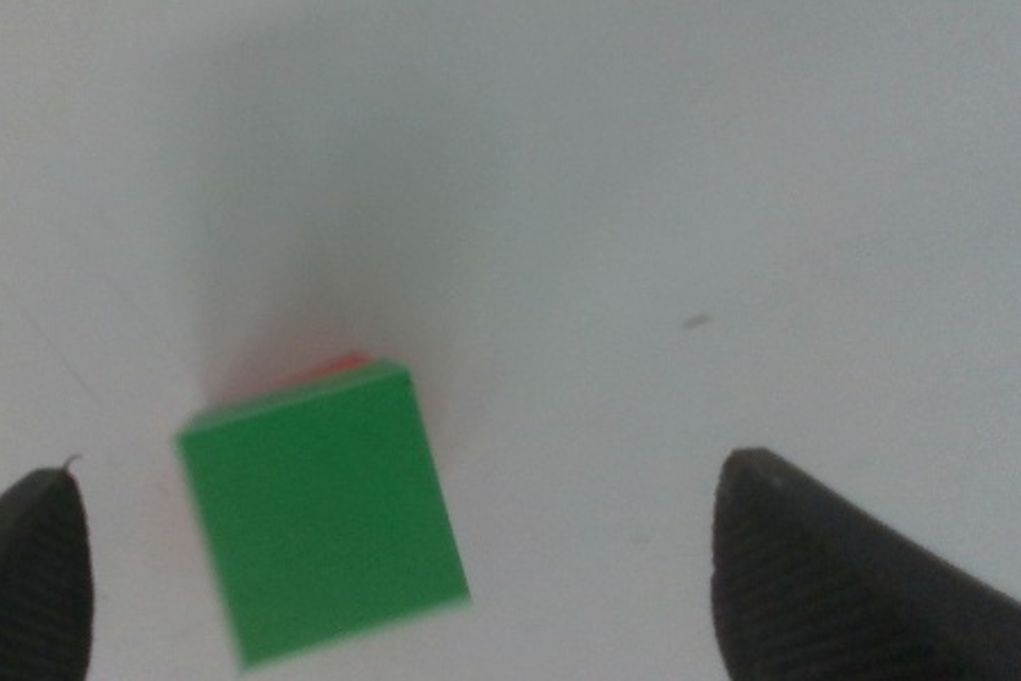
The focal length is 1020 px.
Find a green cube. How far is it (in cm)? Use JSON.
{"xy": [322, 512], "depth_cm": 20.3}
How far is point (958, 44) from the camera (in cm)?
32.5
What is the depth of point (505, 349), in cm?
31.4
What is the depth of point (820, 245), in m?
0.321
